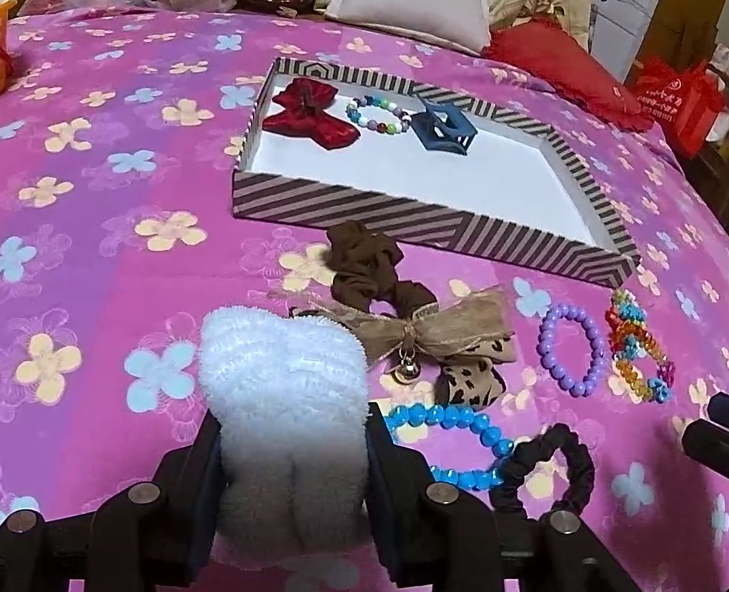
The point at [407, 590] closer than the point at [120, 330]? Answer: Yes.
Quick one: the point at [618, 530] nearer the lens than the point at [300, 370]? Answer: No.
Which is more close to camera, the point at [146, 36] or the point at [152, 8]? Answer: The point at [146, 36].
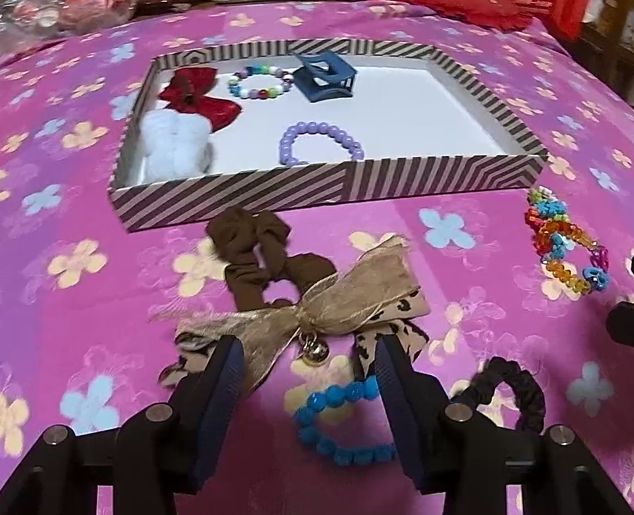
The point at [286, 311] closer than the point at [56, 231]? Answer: Yes.
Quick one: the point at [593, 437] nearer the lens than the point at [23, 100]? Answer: Yes.
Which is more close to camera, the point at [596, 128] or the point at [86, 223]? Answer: The point at [86, 223].
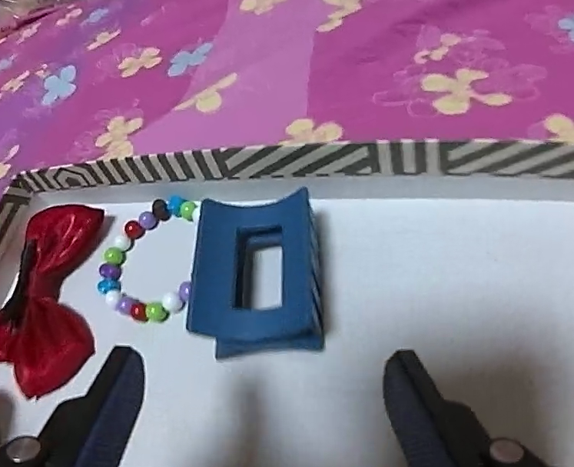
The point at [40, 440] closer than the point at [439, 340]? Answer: Yes.
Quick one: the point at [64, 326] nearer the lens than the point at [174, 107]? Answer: Yes.
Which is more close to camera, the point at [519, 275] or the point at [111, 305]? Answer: The point at [519, 275].
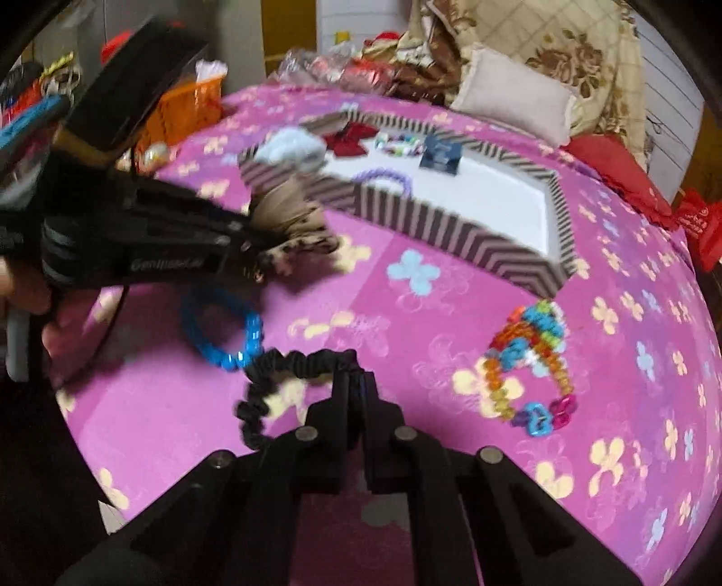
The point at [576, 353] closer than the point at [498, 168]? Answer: Yes.
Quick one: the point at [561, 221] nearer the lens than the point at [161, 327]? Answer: No.
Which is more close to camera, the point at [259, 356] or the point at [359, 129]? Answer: The point at [259, 356].
